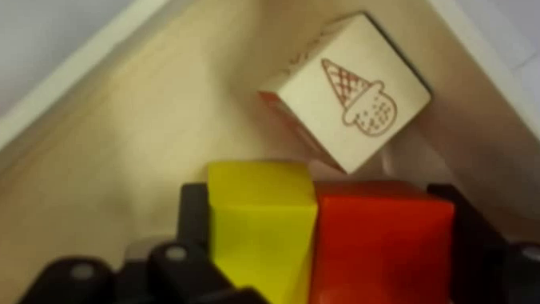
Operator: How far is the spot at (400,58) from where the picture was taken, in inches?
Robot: Around 5.9 in
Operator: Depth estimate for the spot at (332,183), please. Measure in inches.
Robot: Around 6.7 in
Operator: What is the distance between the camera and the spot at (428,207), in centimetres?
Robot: Around 14.7 cm
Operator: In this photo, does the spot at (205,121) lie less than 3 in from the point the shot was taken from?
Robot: No
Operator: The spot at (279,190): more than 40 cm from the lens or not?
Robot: No
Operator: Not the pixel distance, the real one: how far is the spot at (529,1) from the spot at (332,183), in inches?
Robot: Around 3.3 in
